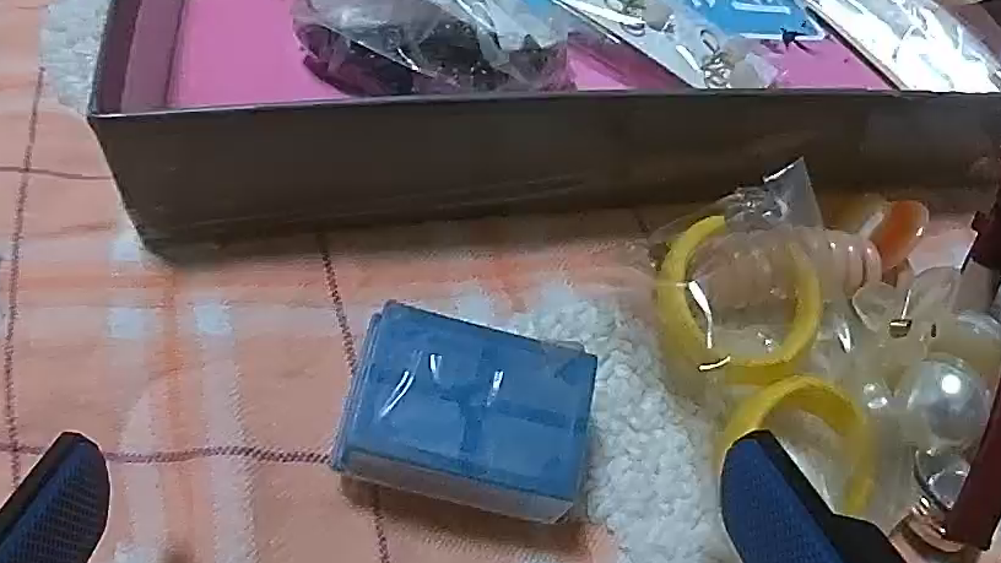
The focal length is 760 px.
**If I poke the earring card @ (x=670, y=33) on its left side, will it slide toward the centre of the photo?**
no

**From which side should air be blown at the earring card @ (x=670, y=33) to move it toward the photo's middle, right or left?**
right

